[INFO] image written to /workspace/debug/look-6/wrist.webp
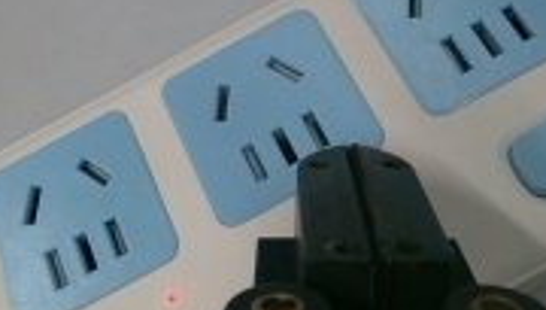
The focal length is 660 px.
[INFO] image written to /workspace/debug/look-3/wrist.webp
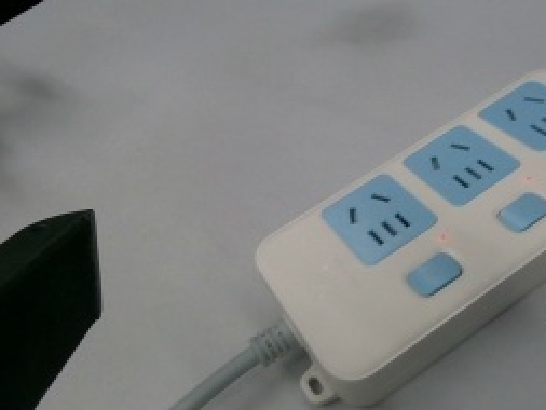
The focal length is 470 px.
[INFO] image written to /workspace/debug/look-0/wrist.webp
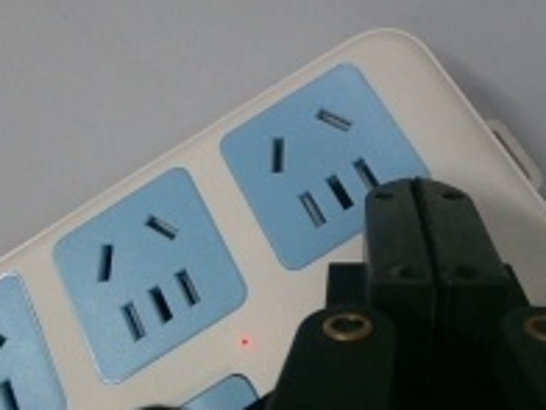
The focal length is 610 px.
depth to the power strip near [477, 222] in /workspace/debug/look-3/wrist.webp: 6.8 inches
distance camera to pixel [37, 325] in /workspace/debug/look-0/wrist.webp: 5.2 inches
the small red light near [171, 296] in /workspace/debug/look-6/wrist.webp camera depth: 4.6 inches
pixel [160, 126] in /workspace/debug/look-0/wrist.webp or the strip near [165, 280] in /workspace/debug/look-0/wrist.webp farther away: pixel [160, 126] in /workspace/debug/look-0/wrist.webp
